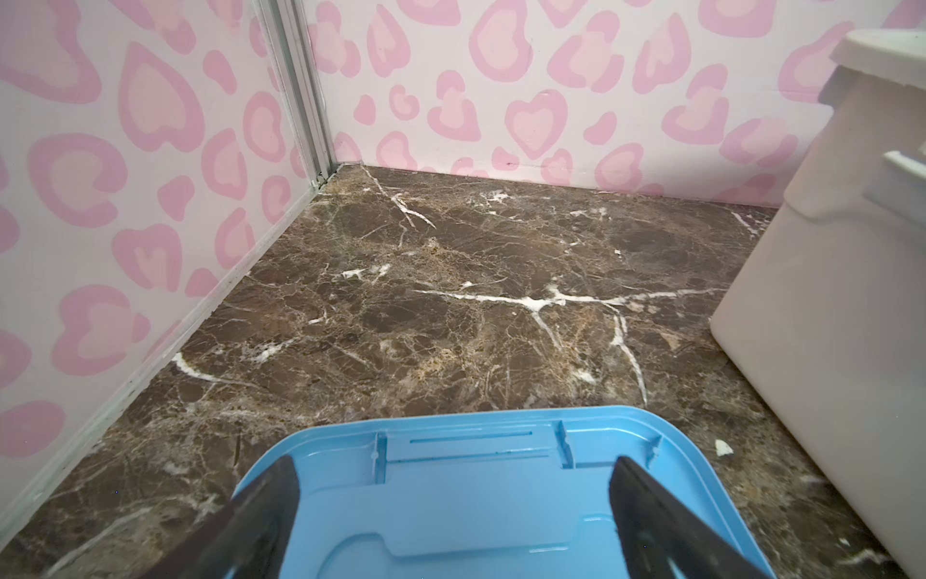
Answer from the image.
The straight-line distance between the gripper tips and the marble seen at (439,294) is 18.9 cm.
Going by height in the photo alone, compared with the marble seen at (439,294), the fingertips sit lower.
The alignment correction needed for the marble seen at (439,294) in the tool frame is 0.7 cm to the left and 4.1 cm down.
